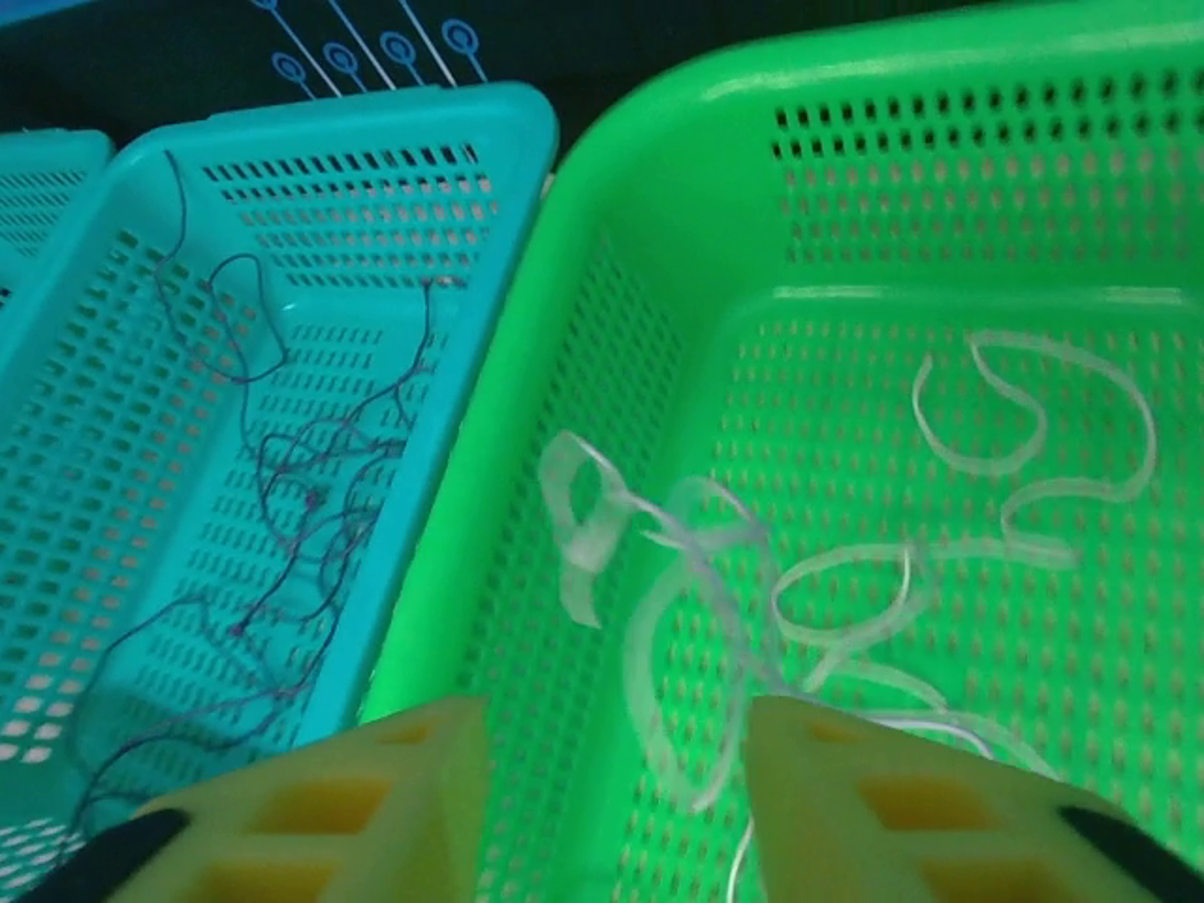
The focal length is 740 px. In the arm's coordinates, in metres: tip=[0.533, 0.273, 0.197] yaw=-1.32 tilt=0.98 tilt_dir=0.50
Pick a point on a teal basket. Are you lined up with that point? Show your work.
Teal basket: at (362, 198)
Where the gripper would land if it went straight down: (798, 796)
Offset right in the image ~ -0.157 m
Offset up in the image ~ 0.250 m
Image right, in the arm's axes = (cos(yaw), sin(yaw)) = (cos(-1.32), sin(-1.32)) = (0.248, -0.969)
Image up, in the arm's axes = (-sin(yaw), cos(yaw)) = (0.969, 0.248)
Move = offset right * image right + offset up * image up = -0.157 * (0.248, -0.969) + 0.250 * (0.969, 0.248) = (0.203, 0.214) m
Target = tip + move = (0.533, 0.273) + (0.203, 0.214) = (0.736, 0.487) m
Distance to move = sqrt(0.203**2 + 0.214**2) = 0.295 m
Lined up (within 0.02 m)? 0.295 >= 0.02, so no
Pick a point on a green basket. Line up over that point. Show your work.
Green basket: at (800, 215)
Where the gripper would land if it went straight down: (798, 796)
Offset right in the image ~ 0.031 m
Offset up in the image ~ 0.200 m
Image right, in the arm's axes = (cos(yaw), sin(yaw)) = (cos(-1.32), sin(-1.32)) = (0.248, -0.969)
Image up, in the arm's axes = (-sin(yaw), cos(yaw)) = (0.969, 0.248)
Move = offset right * image right + offset up * image up = 0.031 * (0.248, -0.969) + 0.200 * (0.969, 0.248) = (0.201, 0.020) m
Target = tip + move = (0.533, 0.273) + (0.201, 0.020) = (0.734, 0.293) m
Distance to move = sqrt(0.201**2 + 0.020**2) = 0.202 m
Lined up before the move (within 0.02 m)? 0.202 >= 0.02, so no
